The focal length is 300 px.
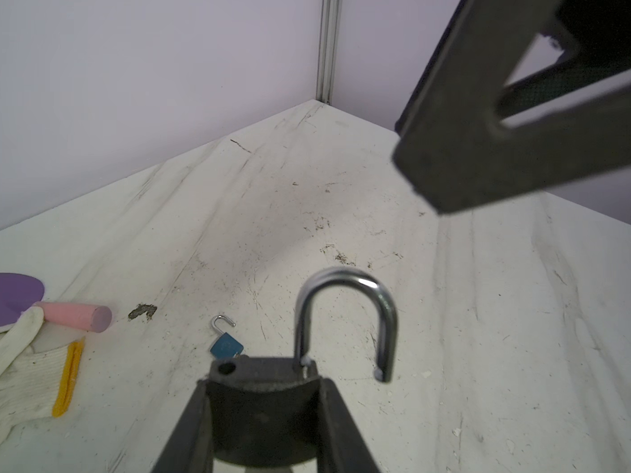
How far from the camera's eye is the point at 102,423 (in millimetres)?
249

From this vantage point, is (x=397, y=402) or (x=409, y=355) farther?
(x=409, y=355)

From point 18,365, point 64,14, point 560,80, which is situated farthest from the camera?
point 64,14

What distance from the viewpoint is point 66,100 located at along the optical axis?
39.4 centimetres

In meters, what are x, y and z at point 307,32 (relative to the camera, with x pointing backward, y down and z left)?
(-0.693, -0.442, 0.022)

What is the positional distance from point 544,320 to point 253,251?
33.9 cm

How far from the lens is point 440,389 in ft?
1.02

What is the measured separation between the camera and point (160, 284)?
1.163 feet

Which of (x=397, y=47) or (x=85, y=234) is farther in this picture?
(x=397, y=47)

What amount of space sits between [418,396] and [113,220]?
1.471 ft

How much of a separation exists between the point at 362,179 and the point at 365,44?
34.3 cm

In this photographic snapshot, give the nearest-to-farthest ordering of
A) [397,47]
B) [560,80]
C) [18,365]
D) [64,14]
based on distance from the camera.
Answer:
1. [560,80]
2. [18,365]
3. [64,14]
4. [397,47]

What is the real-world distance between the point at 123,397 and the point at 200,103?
1.627 ft

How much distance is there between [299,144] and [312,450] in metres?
0.57

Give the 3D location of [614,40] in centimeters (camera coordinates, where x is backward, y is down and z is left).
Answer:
(-11.6, -6.1, -9.7)

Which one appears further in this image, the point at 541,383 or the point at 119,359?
the point at 541,383

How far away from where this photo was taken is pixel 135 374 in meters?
0.28

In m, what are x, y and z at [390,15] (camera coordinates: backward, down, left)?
(-0.631, -0.418, -0.146)

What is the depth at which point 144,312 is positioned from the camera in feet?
1.07

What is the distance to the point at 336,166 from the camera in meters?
0.57

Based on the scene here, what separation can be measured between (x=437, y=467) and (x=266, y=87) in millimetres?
673

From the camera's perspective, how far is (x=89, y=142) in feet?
1.45

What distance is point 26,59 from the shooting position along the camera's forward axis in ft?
1.11
